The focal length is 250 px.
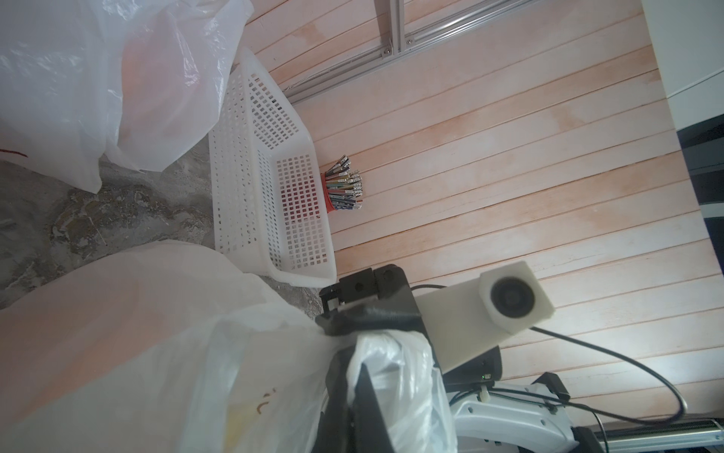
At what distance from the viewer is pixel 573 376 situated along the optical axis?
64.5 centimetres

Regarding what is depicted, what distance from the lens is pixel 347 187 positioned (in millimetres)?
600

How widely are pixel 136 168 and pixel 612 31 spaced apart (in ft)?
3.178

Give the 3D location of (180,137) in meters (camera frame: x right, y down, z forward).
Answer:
(-0.161, -0.081, 0.233)

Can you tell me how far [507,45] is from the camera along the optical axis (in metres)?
0.638

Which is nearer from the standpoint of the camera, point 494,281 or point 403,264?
point 494,281

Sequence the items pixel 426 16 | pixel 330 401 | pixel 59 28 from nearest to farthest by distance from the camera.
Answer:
pixel 330 401, pixel 59 28, pixel 426 16

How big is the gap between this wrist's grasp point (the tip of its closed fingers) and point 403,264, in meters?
0.622

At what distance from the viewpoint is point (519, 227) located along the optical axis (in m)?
0.652

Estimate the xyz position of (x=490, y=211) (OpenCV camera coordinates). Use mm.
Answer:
(353, -48, 662)

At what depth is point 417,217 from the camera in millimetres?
692

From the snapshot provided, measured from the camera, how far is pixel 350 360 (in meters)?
0.087

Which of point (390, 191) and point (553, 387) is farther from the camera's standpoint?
point (390, 191)

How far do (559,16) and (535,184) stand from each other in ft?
1.247

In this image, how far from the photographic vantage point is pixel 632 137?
1.985ft

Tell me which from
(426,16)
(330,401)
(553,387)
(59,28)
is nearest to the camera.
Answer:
(330,401)

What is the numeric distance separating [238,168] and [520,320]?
1.141ft

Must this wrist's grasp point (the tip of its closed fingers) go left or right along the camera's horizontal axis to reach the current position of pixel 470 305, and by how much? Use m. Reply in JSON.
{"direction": "right", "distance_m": 0.074}

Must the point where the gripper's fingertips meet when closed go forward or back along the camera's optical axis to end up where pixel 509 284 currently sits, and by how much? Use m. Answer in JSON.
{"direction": "forward", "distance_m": 0.055}

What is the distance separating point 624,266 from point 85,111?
0.958 metres

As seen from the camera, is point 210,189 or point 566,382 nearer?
point 210,189

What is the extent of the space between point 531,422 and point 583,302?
50.1 cm

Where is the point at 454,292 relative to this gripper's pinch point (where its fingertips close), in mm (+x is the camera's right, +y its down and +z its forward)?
(67, -12, 78)

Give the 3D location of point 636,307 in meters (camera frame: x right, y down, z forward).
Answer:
(0.685, 0.171, 0.616)

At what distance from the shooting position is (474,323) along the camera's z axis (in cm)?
16.0

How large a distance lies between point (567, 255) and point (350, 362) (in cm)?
76.8

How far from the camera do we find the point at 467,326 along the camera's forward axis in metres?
0.162
